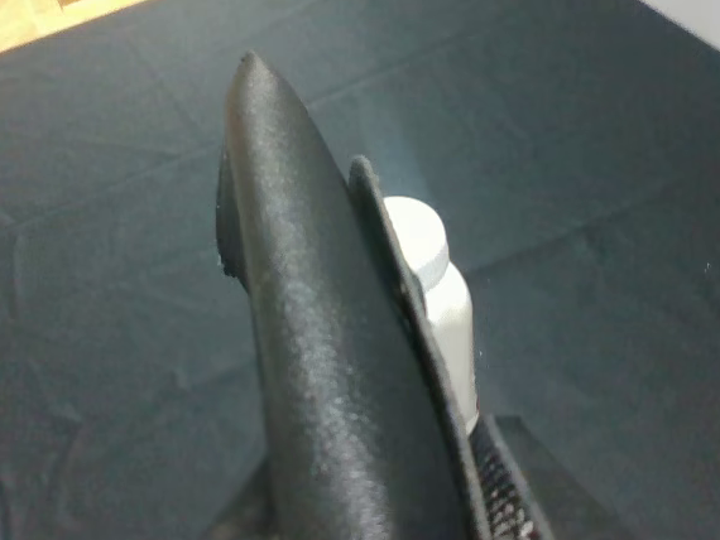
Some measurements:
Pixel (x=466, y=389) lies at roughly 348 mm from the camera.
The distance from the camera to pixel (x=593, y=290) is 449 mm.
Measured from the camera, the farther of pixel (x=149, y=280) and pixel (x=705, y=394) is pixel (x=149, y=280).
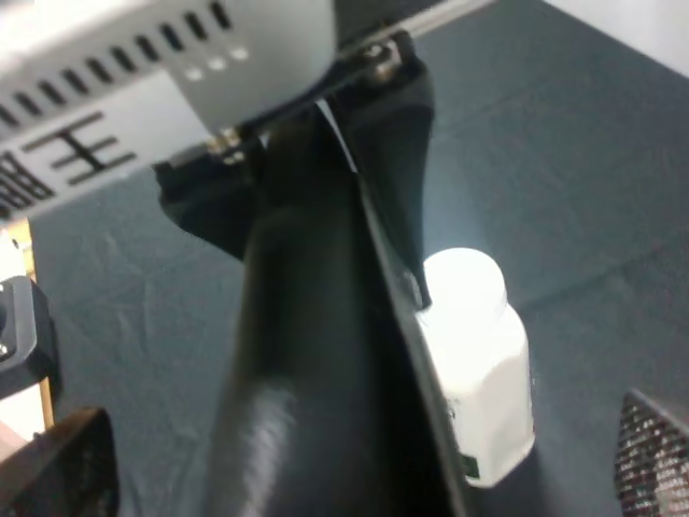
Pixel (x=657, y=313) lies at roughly 440 mm from the camera.
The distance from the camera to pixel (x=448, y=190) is 555 mm.
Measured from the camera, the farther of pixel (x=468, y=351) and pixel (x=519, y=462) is pixel (x=519, y=462).
